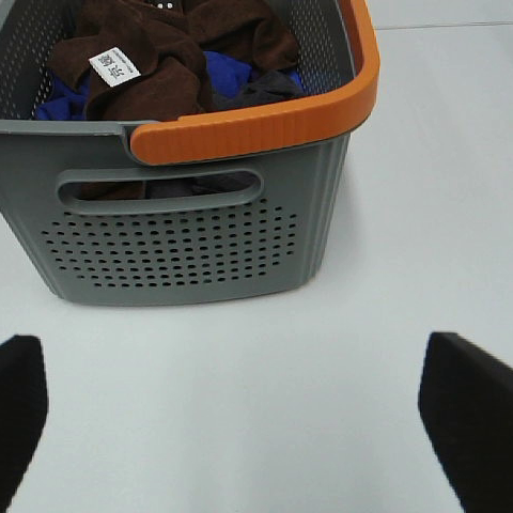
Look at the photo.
What would you say the width of the small white label located at column 114, row 66 is (cm)? Just the number.
=> 2.8
Let me know the depth of the small white label located at column 114, row 66. (Unit: cm) Just the number.
=> 41.4
the depth at the dark brown towel located at column 161, row 59 (cm)? Just the number.
=> 43.7
